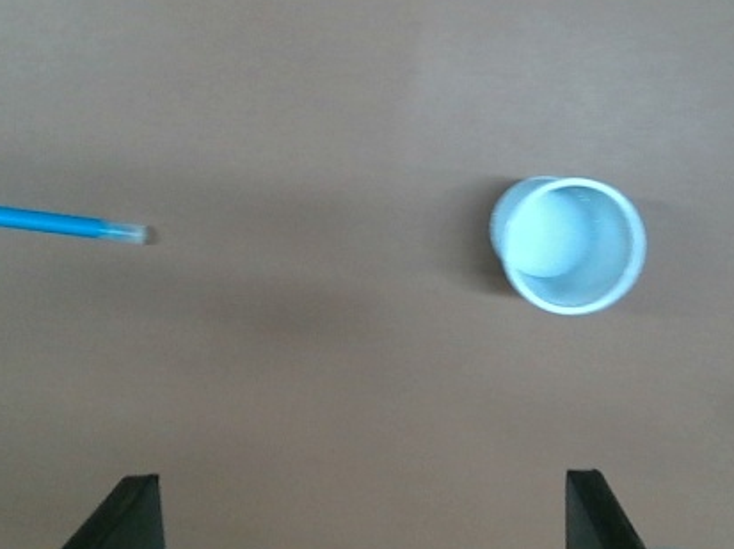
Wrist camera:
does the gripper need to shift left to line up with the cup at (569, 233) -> nope
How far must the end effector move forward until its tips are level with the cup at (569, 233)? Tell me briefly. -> The axial distance from the jaws to the cup at (569, 233) is 37.0 cm.
